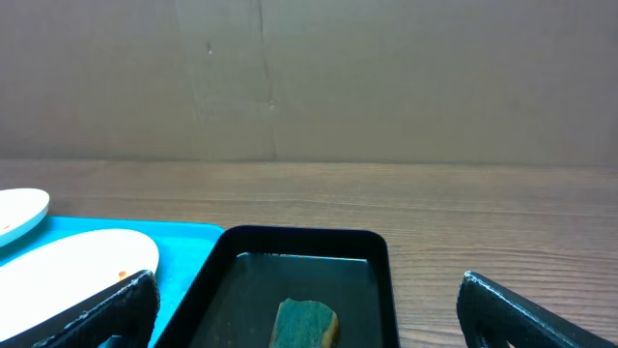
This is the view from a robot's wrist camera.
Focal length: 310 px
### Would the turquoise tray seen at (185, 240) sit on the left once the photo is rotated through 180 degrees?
No

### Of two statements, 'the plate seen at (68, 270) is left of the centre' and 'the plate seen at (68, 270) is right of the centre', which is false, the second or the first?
The second

